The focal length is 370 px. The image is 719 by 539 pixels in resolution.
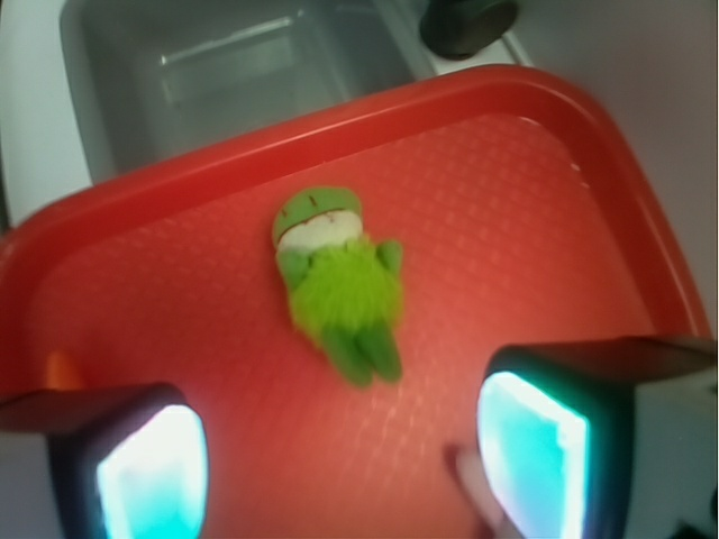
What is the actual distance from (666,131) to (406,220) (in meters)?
0.12

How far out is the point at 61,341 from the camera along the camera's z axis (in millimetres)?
144

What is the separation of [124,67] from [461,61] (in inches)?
7.59

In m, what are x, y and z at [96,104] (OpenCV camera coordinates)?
(-0.122, -0.084, 0.174)

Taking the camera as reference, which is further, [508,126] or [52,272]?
[508,126]

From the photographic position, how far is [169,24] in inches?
8.78

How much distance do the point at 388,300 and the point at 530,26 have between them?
0.17 meters

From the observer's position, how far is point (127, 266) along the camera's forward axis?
15.2 cm

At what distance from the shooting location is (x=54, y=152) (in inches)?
6.56

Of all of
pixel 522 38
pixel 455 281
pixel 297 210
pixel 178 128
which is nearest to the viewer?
pixel 297 210

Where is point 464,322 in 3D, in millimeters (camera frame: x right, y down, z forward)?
(51, 20, 154)

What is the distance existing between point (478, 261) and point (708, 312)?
0.11 m

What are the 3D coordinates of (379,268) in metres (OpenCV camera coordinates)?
(0.013, -0.002, 0.127)

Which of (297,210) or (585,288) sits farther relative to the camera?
(585,288)

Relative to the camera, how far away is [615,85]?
154 millimetres

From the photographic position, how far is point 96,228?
149 millimetres

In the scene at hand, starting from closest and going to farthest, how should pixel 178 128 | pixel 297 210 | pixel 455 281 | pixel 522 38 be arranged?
pixel 297 210 < pixel 455 281 < pixel 522 38 < pixel 178 128

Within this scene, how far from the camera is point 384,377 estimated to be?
0.12 m

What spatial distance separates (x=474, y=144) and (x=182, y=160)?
0.431ft

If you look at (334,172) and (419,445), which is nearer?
(419,445)

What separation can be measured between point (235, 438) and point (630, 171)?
20.4 centimetres

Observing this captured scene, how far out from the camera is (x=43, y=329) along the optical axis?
14.4 centimetres

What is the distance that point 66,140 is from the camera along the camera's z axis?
0.17m
